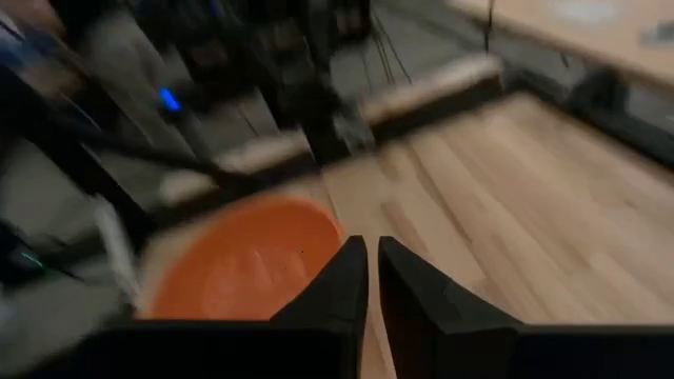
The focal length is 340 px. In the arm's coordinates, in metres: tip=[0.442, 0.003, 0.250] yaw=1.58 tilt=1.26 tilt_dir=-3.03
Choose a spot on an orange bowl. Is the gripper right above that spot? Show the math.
Orange bowl: at (248, 275)
Where the gripper would land: below the image
Error right in the image ≈ -0.196 m
Error up in the image ≈ 0.182 m
Image right, in the arm's axes = (cos(yaw), sin(yaw)) = (cos(1.58), sin(1.58)) = (-0.009, 1.000)
Image up, in the arm's axes = (-sin(yaw), cos(yaw)) = (-1.000, -0.009)
Move = error right × image right + error up × image up = -0.196 × (-0.009, 1.000) + 0.182 × (-1.000, -0.009) = (-0.180, -0.198) m
Goal = tip + move = (0.442, 0.003) + (-0.180, -0.198) = (0.262, -0.195) m
Length of the move = √((-0.180)² + (-0.198)²) = 0.268 m
Lined up (within 0.02 m)? 0.268 ≥ 0.02, so no
